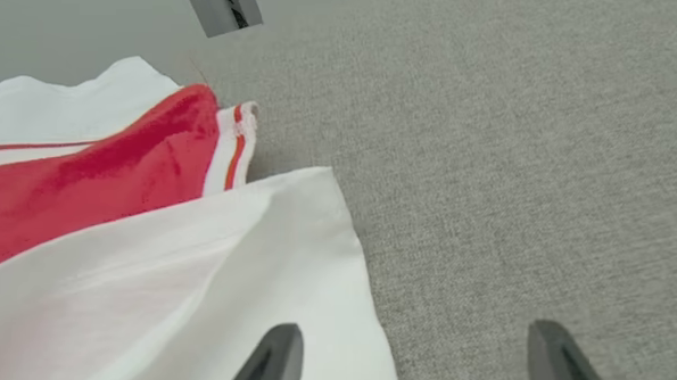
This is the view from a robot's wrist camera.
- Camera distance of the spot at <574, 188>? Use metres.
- Estimated at 0.167 m.
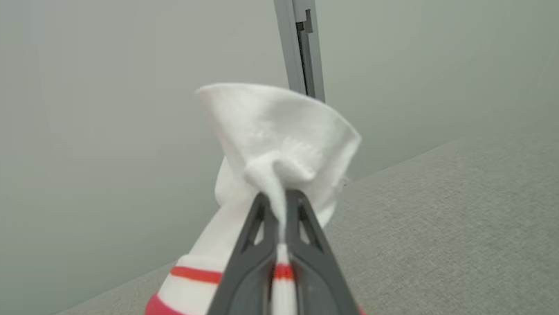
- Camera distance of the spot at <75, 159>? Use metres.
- Estimated at 0.483 m.
